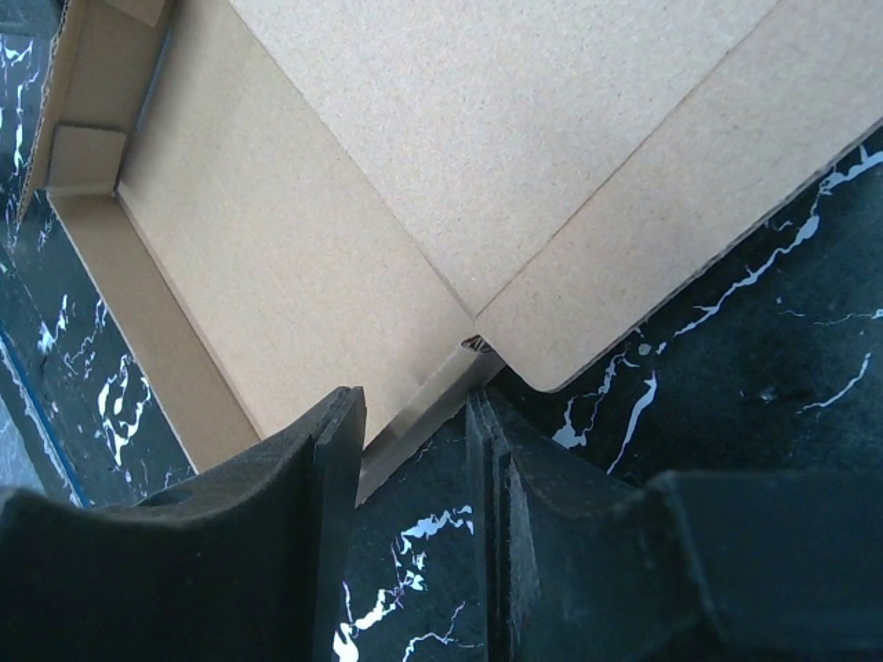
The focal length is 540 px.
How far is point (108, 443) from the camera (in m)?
0.32
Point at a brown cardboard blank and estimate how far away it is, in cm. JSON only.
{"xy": [795, 93], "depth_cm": 9.7}
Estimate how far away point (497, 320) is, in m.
0.14
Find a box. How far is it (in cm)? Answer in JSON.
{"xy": [345, 189], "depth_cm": 17.5}
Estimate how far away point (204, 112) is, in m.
0.22
